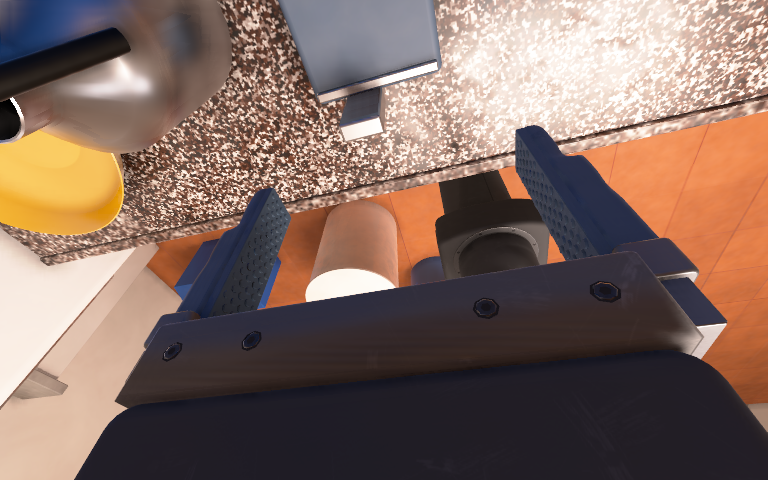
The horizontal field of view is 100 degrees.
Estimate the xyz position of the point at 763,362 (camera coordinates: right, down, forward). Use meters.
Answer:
(3.023, 0.976, 2.585)

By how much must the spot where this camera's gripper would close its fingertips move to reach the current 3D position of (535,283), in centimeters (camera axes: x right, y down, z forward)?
(2.6, 3.7, -8.9)

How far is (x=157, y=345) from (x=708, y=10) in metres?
0.536

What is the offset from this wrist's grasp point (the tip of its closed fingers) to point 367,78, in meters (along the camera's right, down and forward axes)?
(-0.021, -0.140, 0.188)

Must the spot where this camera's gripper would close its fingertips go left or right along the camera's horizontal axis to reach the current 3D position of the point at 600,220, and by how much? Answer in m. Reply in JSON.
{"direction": "right", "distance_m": 0.054}

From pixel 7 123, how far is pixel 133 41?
0.103 metres

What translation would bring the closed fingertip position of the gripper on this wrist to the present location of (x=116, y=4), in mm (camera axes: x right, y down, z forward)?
(-188, -134, 72)

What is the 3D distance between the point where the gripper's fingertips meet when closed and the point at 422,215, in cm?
154.2

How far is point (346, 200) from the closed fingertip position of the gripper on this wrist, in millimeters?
354

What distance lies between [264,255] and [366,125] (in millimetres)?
192

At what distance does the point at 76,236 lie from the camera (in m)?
0.570

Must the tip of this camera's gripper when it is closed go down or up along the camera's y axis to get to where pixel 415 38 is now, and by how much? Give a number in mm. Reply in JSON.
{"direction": "up", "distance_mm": 167}

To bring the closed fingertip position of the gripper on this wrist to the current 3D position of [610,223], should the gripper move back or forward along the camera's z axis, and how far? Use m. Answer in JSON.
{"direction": "back", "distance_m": 0.068}

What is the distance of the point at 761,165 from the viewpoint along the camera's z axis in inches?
56.98

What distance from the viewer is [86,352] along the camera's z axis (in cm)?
159.2

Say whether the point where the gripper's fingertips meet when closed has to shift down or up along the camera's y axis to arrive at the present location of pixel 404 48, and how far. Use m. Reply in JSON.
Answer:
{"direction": "up", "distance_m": 0.160}

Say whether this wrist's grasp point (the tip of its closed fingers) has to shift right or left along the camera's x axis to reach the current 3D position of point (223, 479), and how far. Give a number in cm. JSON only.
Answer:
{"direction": "left", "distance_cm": 2.9}

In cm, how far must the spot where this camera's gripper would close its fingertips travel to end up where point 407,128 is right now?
30.0

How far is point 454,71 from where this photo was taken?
0.379m

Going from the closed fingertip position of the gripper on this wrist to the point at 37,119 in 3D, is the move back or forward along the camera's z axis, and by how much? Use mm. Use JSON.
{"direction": "forward", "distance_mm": 60}
